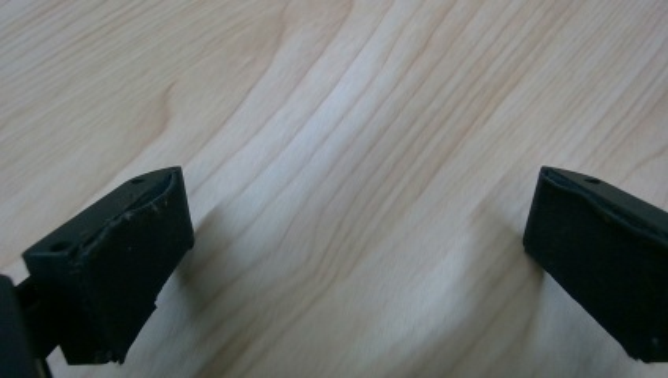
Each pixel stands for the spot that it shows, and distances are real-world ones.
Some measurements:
For the log: distance between the spot at pixel (246, 66) and the spot at pixel (323, 153)?
=> 43 mm.
Which one is closer up, the spot at pixel (216, 95) or the spot at pixel (46, 251)?
=> The spot at pixel (46, 251).
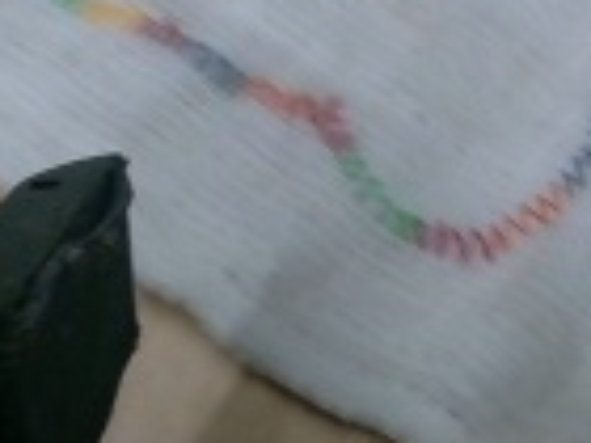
For the log: distance between the spot at pixel (65, 238) and the spot at pixel (44, 187)?
=> 14 mm.
Which one is closer up, the spot at pixel (99, 18) or the spot at pixel (44, 187)?
=> The spot at pixel (44, 187).
